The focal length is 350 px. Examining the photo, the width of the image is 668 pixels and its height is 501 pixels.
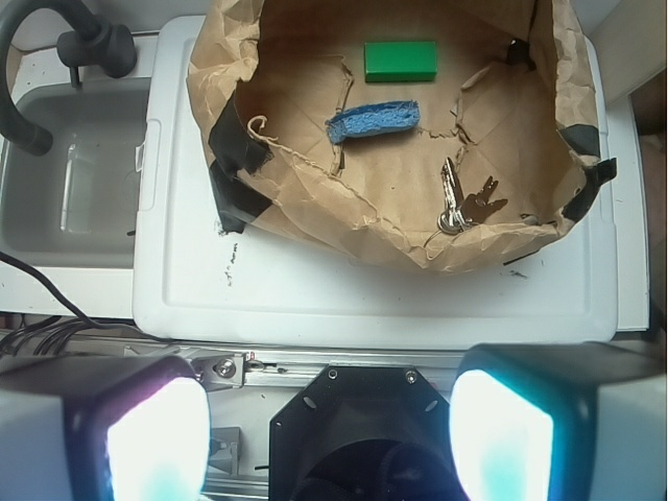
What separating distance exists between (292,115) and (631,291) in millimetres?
334

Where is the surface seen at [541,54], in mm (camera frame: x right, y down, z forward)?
(164, -147, 235)

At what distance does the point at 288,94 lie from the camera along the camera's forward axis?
11.57 inches

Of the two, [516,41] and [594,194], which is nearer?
[594,194]

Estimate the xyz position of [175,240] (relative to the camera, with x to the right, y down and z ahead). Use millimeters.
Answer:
(-120, -13, 291)

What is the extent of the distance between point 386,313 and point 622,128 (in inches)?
11.05

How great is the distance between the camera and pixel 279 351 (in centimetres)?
28.2

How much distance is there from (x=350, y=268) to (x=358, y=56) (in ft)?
0.609

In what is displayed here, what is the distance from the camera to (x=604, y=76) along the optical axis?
0.914ft

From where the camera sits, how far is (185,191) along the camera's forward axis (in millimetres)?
294

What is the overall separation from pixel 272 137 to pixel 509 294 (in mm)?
238

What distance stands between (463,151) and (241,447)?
307mm

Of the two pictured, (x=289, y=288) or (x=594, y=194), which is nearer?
(x=594, y=194)

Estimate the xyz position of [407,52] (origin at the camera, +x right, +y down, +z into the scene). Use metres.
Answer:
(0.077, -0.172, 0.284)

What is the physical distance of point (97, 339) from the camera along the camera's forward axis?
0.291m

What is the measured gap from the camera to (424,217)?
28.7cm

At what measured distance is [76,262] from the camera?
0.297m

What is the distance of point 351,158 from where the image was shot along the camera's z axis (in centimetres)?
29.1

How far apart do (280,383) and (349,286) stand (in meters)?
0.098

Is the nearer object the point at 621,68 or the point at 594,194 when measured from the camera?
the point at 594,194

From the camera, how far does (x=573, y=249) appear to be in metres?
0.281
